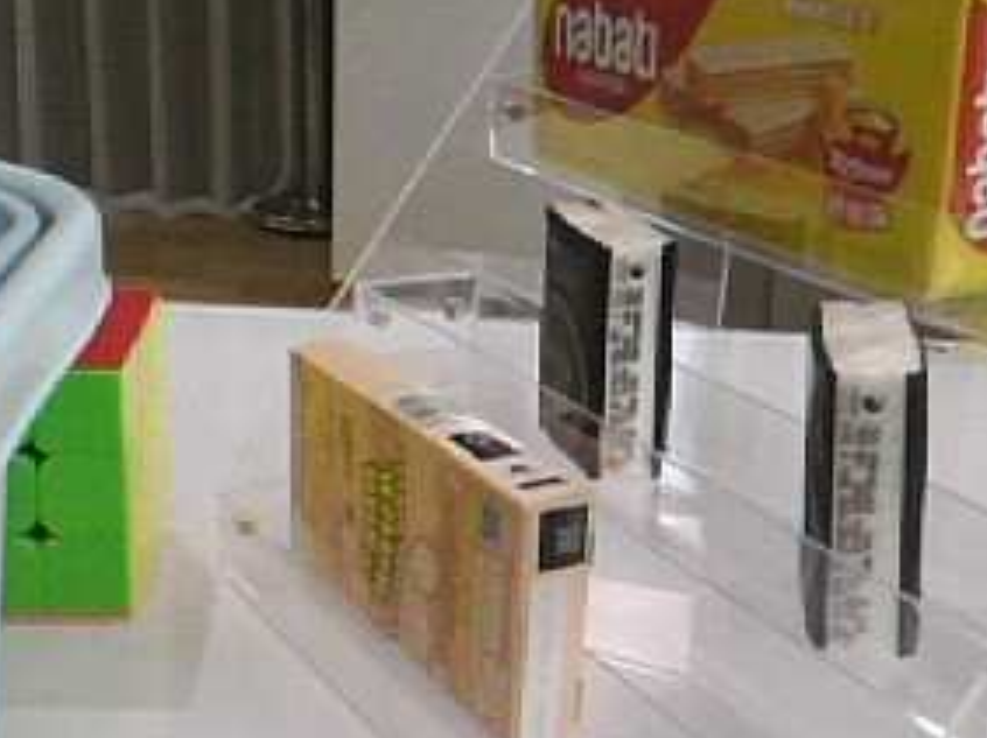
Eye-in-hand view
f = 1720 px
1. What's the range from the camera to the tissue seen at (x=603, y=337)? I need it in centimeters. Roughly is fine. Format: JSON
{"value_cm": 50}
